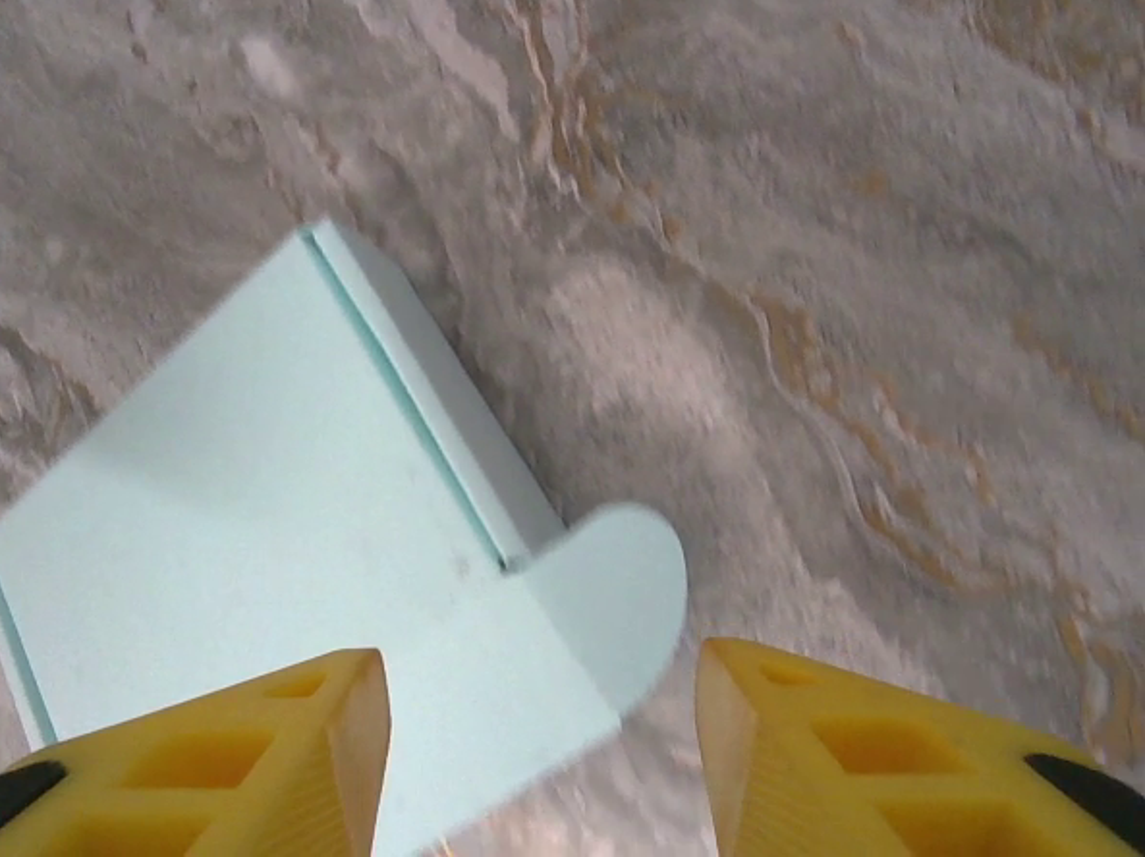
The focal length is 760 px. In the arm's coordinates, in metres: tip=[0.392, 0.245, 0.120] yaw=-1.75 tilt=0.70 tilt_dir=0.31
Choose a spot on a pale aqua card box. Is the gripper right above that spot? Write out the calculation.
Pale aqua card box: pixel (306, 491)
Where the gripper would land: (666, 611)
Offset right in the picture ~ -0.084 m
Offset up in the picture ~ 0.028 m
Picture right, in the arm's axes = (cos(yaw), sin(yaw)) = (cos(-1.75), sin(-1.75)) = (-0.178, -0.984)
Picture up, in the arm's axes = (-sin(yaw), cos(yaw)) = (0.984, -0.178)
Move = offset right * picture right + offset up * picture up = -0.084 * (-0.178, -0.984) + 0.028 * (0.984, -0.178) = (0.043, 0.078) m
Target = tip + move = (0.392, 0.245) + (0.043, 0.078) = (0.435, 0.323) m
Length of the move = sqrt(0.043**2 + 0.078**2) = 0.089 m
Lined up (within 0.02 m)? 0.089 >= 0.02, so no
